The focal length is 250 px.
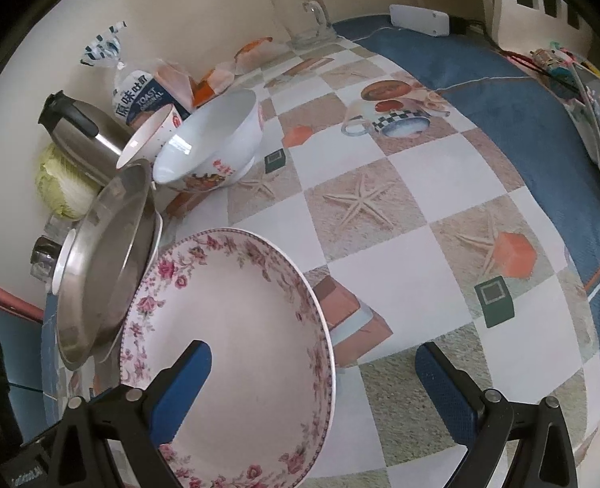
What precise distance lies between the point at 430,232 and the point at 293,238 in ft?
0.286

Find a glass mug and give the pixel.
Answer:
(307, 19)

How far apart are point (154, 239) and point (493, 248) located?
0.242m

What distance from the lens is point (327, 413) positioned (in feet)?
0.274

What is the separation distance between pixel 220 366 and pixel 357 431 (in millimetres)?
93

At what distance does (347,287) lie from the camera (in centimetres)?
13.6

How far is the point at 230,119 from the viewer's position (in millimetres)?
214

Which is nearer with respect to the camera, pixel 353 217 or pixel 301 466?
pixel 301 466

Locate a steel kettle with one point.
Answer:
[79,135]

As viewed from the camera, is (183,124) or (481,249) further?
(183,124)

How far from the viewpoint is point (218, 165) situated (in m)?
0.162

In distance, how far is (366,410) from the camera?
10.2 cm

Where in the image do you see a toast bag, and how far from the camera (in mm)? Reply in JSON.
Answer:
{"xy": [138, 95], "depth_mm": 295}

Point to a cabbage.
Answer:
(62, 187)

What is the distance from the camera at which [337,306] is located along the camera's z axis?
134 millimetres

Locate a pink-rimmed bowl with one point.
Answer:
(150, 135)

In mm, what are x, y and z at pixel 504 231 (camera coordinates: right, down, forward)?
(121, -12, 109)

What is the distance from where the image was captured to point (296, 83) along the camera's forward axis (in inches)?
10.50

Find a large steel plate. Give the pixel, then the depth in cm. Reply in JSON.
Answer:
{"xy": [106, 260], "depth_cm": 22.4}

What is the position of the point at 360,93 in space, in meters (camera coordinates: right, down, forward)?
(0.059, -0.154, 0.211)

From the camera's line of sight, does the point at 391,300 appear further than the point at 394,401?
Yes

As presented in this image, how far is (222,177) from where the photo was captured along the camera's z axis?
0.580 ft

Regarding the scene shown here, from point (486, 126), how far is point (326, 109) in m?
0.149
